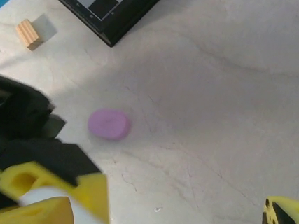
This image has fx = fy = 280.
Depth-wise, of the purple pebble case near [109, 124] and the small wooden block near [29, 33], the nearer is the purple pebble case.
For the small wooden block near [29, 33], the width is 3.1 cm.
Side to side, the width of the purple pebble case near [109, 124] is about 6.0 cm.
